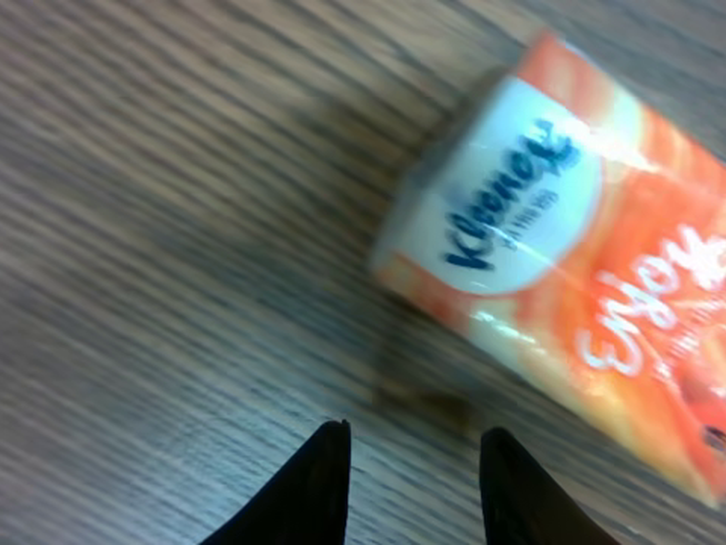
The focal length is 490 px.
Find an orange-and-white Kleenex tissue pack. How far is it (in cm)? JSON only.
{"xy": [583, 242], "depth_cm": 8.0}
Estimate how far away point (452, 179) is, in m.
0.080
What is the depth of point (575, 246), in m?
0.080
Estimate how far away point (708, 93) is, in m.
0.103
